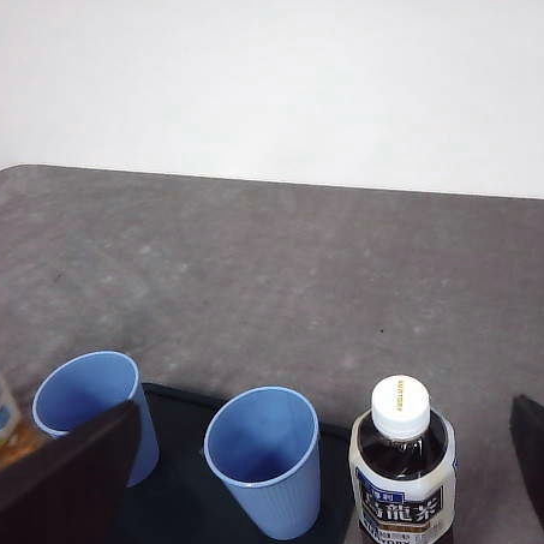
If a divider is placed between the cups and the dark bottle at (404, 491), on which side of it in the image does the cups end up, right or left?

left

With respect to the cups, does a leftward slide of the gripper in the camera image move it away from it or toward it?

toward it

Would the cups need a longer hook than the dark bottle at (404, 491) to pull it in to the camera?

yes

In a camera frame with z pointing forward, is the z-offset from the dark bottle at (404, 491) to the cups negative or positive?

positive

